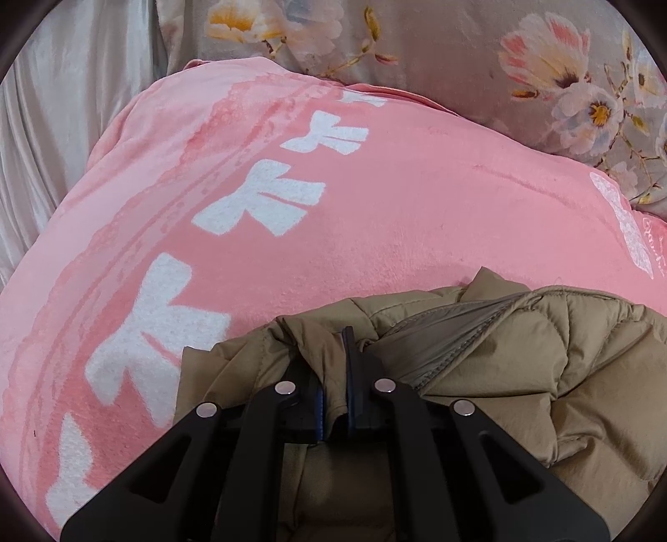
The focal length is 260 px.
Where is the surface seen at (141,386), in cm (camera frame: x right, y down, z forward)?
(-11.3, 6.8, 10.8)

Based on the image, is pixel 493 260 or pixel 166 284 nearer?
pixel 166 284

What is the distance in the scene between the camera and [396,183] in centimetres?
24.3

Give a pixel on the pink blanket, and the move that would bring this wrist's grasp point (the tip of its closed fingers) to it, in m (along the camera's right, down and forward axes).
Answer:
(375, 217), offset (0.036, -0.080, 0.080)

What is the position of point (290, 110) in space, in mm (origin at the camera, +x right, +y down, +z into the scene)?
(-63, -239, 324)

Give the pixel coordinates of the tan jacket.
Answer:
[521,355]

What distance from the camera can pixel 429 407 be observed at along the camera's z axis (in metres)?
0.073

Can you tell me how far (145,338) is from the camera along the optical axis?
0.128 m

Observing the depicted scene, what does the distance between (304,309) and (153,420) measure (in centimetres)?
11.5

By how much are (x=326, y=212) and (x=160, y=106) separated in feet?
1.149

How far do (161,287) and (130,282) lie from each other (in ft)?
0.119

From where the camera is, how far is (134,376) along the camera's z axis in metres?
0.111

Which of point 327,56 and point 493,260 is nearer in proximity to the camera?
point 493,260

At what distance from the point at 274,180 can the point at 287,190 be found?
0.90 inches

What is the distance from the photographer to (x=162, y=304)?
0.145 metres

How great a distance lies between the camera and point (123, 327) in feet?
0.426

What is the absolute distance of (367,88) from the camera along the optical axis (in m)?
0.403

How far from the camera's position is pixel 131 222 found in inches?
7.99

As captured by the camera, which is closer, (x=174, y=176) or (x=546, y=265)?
(x=546, y=265)
